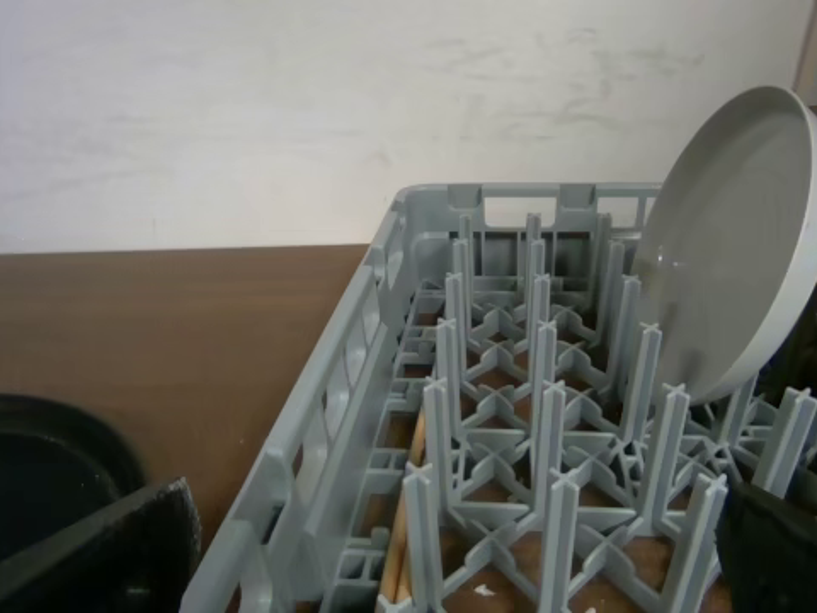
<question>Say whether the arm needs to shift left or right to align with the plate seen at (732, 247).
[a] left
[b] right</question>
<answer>[b]</answer>
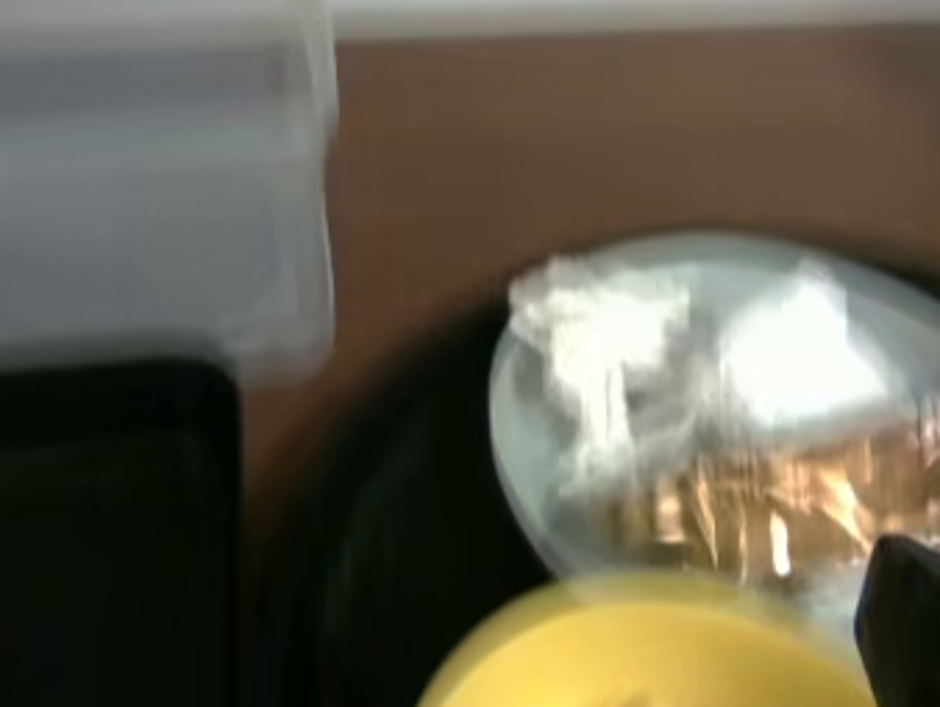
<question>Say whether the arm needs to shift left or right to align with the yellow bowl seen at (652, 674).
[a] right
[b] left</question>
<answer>[a]</answer>
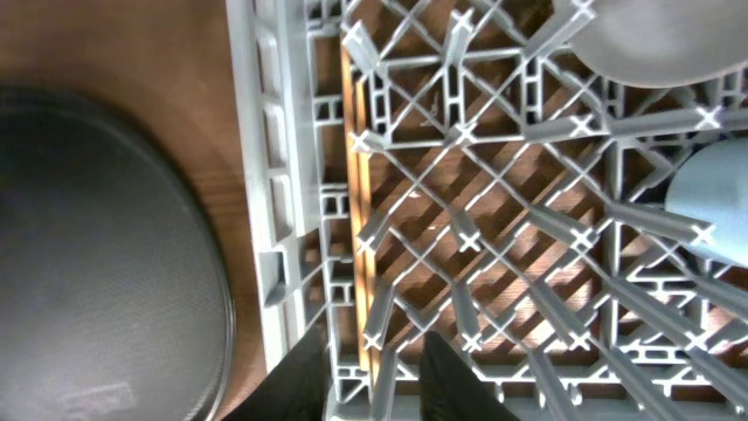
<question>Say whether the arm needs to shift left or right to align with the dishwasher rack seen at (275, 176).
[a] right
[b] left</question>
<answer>[b]</answer>
